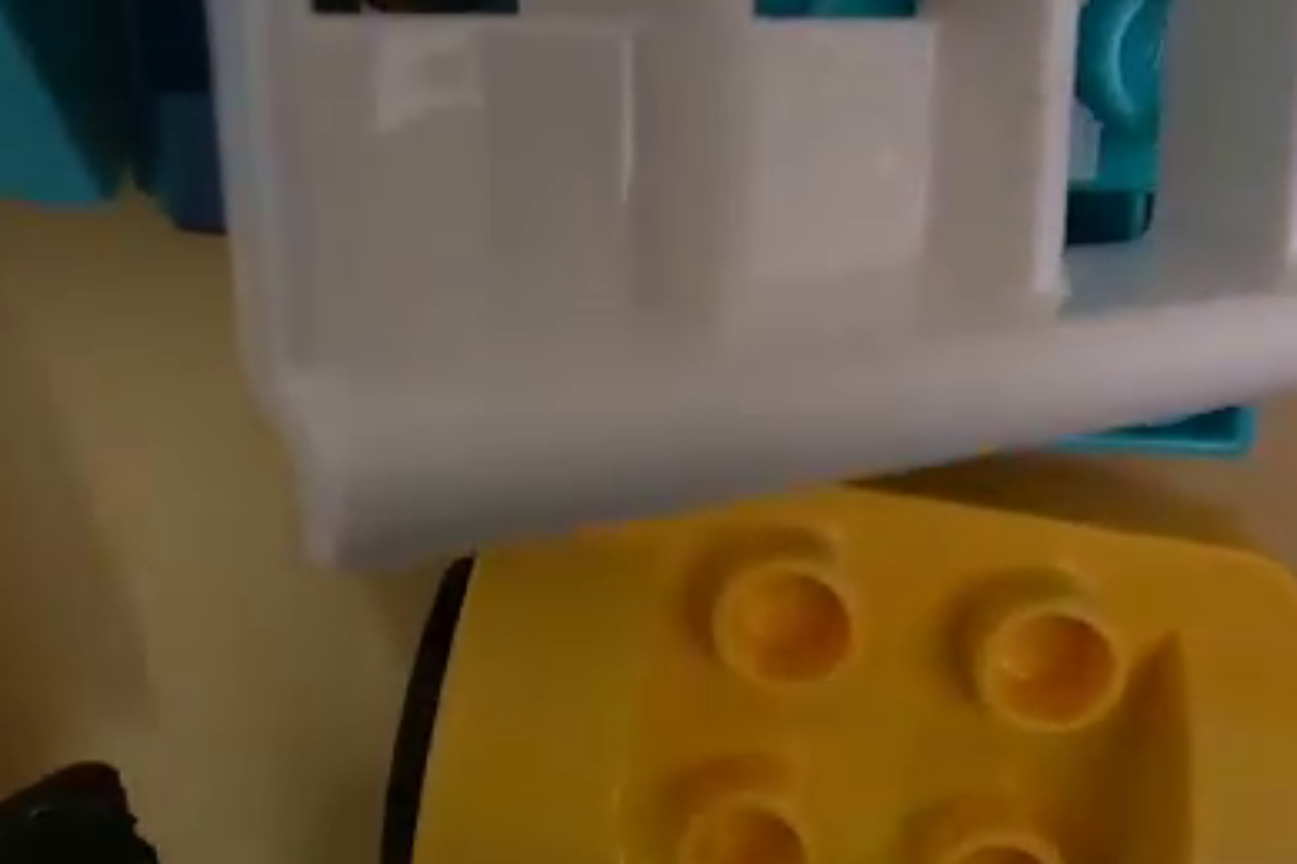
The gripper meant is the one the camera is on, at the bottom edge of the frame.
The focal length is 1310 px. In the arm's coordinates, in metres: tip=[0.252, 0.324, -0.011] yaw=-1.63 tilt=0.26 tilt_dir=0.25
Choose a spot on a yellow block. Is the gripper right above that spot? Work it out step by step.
Yellow block: pixel (861, 818)
Going straight down, the gripper lands at: (768, 845)
Offset right in the image ≈ 0.007 m
Offset up in the image ≈ 0.006 m
Image right, in the arm's axes = (cos(yaw), sin(yaw)) = (cos(-1.63), sin(-1.63)) = (-0.059, -0.998)
Image up, in the arm's axes = (-sin(yaw), cos(yaw)) = (0.998, -0.059)
Move = offset right * image right + offset up * image up = 0.007 * (-0.059, -0.998) + 0.006 * (0.998, -0.059) = (0.006, -0.007) m
New position = tip + move = (0.252, 0.324) + (0.006, -0.007) = (0.258, 0.317) m
Length of the move = sqrt(0.006^2 + (-0.007)^2) = 0.009 m
Lined up (within 0.02 m)? 0.009 < 0.02, so yes
